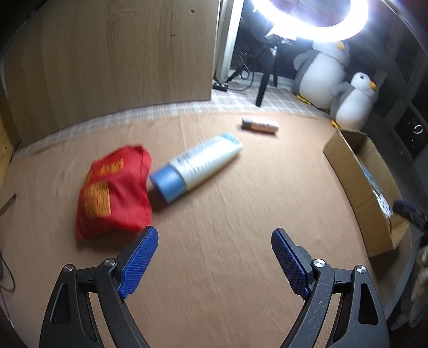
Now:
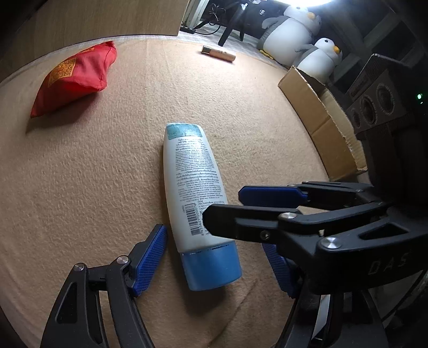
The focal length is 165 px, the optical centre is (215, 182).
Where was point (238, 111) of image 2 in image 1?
[287, 216]
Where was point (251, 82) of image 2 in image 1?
[298, 161]
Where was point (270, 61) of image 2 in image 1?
[309, 109]
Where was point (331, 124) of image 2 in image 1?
[374, 203]
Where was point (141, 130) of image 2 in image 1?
[199, 264]
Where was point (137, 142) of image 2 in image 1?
[197, 276]
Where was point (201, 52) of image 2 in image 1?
[241, 127]
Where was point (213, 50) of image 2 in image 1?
[255, 124]
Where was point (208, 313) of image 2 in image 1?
out of view
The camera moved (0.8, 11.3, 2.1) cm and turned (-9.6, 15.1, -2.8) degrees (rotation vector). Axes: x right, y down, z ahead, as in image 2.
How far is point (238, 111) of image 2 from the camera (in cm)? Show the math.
In image 1: (287, 216)
Lens distortion: too large to triangulate
Depth by eye ≈ 21.5 cm
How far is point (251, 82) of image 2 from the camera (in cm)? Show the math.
In image 1: (298, 161)
Lens distortion: too large to triangulate
Depth by eye ≈ 27.2 cm
